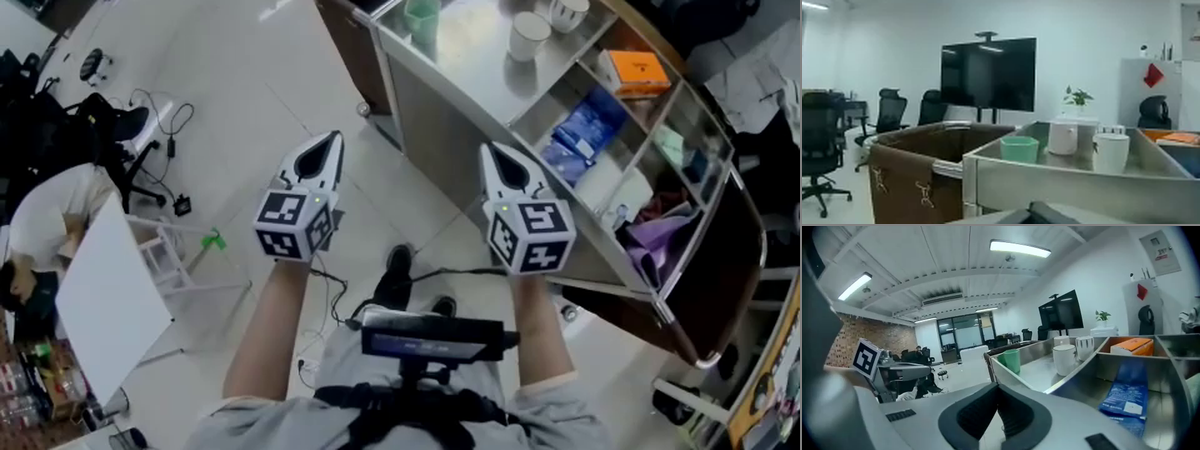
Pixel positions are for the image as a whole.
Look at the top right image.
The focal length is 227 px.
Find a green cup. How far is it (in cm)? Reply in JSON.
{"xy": [1020, 148], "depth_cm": 39.3}
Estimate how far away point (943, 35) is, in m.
3.108
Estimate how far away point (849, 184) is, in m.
2.148
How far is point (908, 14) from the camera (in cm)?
335.1
